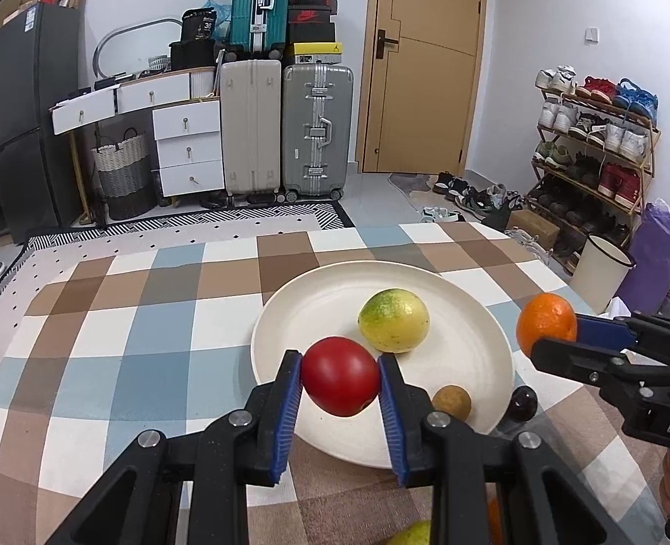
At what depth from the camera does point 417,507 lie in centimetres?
13.7

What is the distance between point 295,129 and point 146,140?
0.845 meters

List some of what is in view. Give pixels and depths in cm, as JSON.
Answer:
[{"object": "small brown fruit", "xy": [451, 403], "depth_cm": 17.0}, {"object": "red tomato", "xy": [341, 382], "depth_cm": 10.5}, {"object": "yellow-green fruit", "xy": [394, 320], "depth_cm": 20.8}, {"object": "checked tablecloth", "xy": [124, 347], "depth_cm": 21.9}, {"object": "cream plate", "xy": [468, 317], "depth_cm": 25.6}]

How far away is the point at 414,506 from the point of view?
138 millimetres

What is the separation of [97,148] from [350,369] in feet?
5.840

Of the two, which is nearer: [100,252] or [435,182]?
[100,252]

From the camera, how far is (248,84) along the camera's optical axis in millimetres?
1238

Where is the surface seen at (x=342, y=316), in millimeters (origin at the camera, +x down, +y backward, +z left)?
(38, -264, -7)

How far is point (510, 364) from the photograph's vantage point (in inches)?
7.76

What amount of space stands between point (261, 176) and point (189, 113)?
52.7cm

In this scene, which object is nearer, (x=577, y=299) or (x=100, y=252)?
(x=577, y=299)

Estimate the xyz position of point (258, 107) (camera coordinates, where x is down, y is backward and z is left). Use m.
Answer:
(-0.811, -1.323, 0.375)

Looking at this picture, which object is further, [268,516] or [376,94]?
[376,94]

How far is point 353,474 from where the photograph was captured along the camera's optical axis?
6.19 inches

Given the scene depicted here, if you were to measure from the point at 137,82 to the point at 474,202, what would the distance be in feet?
6.529

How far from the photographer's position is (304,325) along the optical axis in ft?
0.822

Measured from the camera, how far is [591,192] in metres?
1.054

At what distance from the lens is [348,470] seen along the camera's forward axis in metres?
0.160
